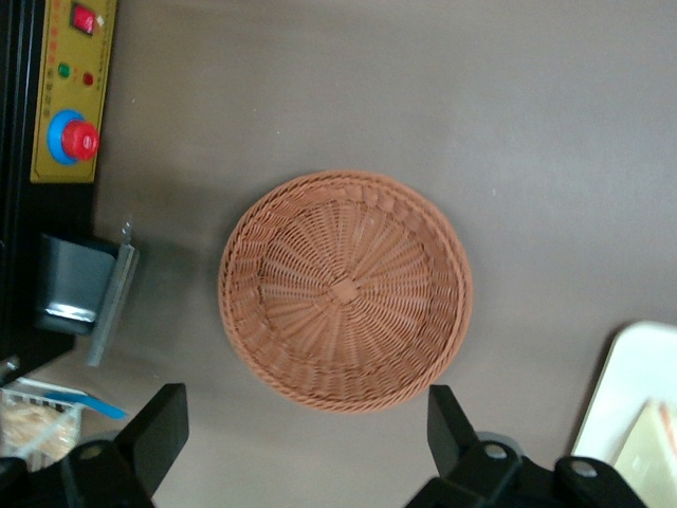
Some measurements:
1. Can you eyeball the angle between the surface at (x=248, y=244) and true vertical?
About 33 degrees
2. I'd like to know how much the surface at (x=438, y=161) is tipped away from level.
About 0 degrees
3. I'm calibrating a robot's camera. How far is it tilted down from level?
About 77 degrees
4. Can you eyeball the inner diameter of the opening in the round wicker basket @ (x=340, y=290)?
About 0.274 meters
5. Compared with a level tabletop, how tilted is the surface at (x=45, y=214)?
About 85 degrees
